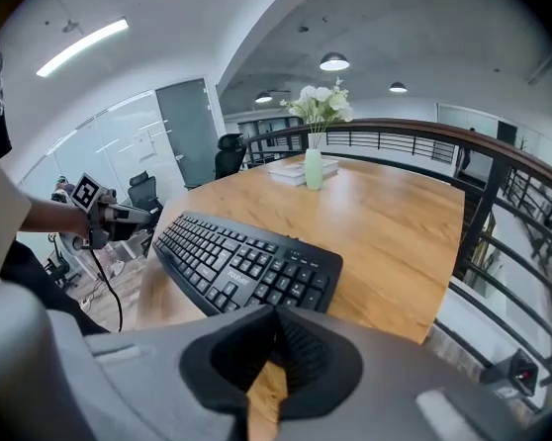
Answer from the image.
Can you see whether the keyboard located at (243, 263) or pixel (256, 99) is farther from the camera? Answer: Pixel (256, 99)
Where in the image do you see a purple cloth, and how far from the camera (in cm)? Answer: There isn't a purple cloth in this view.
